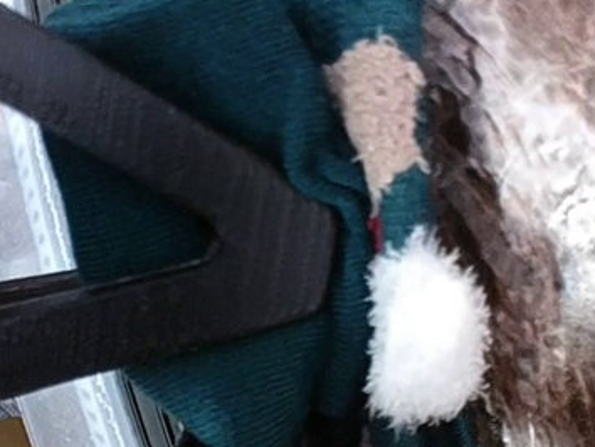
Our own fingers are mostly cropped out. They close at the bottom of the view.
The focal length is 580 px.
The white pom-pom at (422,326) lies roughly 32 mm from the fingertips.
